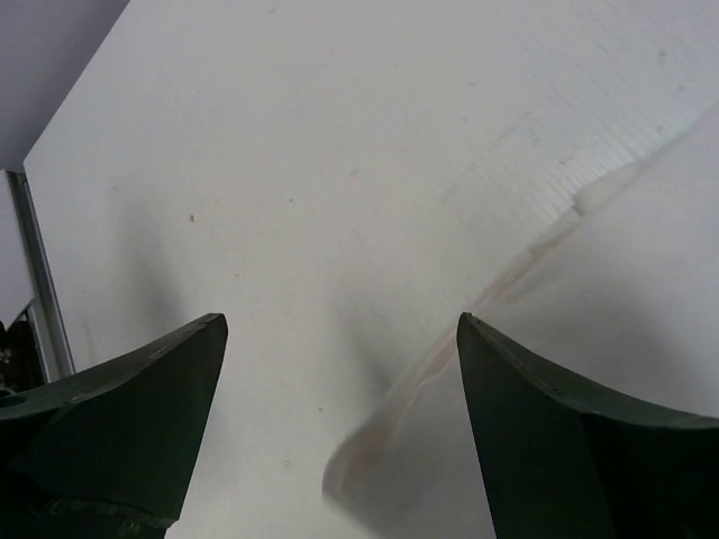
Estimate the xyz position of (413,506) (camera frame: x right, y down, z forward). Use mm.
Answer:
(29, 125, 237)

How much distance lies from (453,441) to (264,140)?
23.5 centimetres

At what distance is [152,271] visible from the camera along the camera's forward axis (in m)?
0.373

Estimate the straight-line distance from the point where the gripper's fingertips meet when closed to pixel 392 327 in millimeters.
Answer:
106

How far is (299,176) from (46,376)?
0.365m

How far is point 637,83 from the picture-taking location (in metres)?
0.199

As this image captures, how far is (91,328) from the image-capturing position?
41.6 centimetres

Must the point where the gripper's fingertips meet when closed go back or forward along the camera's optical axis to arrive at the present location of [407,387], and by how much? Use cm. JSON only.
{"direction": "forward", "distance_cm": 9.5}

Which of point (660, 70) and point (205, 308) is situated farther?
point (205, 308)

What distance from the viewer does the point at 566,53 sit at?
215 mm

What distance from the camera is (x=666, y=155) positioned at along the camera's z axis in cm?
18.9

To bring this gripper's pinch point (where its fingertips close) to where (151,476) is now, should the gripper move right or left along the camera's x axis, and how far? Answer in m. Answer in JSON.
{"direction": "left", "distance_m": 0.040}

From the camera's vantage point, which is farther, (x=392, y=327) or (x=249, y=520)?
(x=249, y=520)

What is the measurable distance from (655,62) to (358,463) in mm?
253

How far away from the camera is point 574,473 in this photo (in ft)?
0.232

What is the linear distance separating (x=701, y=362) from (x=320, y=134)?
0.238m

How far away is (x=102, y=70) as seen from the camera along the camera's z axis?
1.463 ft

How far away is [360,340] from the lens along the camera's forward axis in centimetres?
26.2

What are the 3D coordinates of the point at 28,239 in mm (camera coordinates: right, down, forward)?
(-379, -42, 498)

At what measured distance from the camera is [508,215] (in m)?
0.223

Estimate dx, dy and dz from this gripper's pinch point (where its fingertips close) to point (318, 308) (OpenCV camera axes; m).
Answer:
(-0.020, 0.004, 0.130)

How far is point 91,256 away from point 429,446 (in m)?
0.373

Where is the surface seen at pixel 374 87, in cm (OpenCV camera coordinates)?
(0.9, -11.7, 27.1)

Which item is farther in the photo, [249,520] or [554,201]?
[249,520]

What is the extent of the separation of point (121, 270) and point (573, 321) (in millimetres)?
371

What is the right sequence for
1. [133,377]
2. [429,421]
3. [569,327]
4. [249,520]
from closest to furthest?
[133,377]
[569,327]
[429,421]
[249,520]

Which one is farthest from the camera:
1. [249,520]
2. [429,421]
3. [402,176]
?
[249,520]
